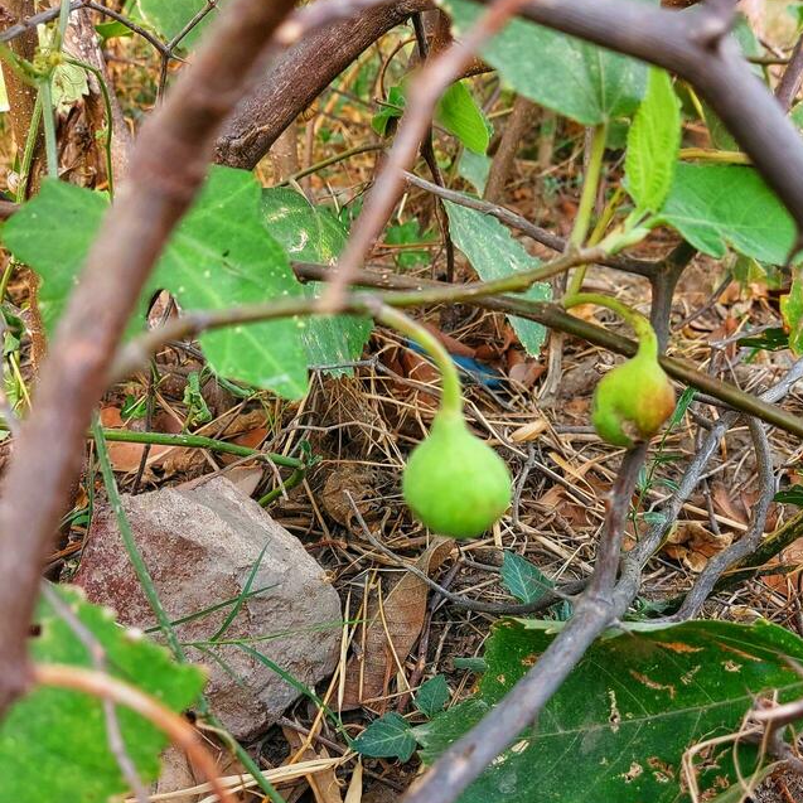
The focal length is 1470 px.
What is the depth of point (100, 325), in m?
0.278
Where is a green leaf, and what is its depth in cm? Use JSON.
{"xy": [617, 741], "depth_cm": 45.0}
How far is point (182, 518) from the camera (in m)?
0.512
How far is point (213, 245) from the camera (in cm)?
38.9
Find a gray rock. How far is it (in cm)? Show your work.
Position in the image: (212, 575)
Edges: (101, 504), (320, 678)
Span in pixels = √((320 - 101)² + (678 - 504)²) = 280 px
Real span ≈ 9.7 cm
Distance from the camera = focal length · real span / span in pixels = 1470 · 9.7 / 280 = 50.9 cm
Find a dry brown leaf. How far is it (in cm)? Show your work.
Position in the image: (391, 635)
Edges: (352, 709), (440, 538)
Span in pixels = √((440 - 352)² + (709 - 538)²) = 192 px
Real span ≈ 6.9 cm
Distance from the camera = focal length · real span / span in pixels = 1470 · 6.9 / 192 = 52.8 cm
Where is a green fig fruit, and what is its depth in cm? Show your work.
Position in the image: (455, 479)
Edges: (436, 414), (474, 537)
Span in pixels = √((474 - 436)² + (537 - 414)²) = 129 px
Real span ≈ 3.1 cm
Distance from the camera = focal length · real span / span in pixels = 1470 · 3.1 / 129 = 35.3 cm
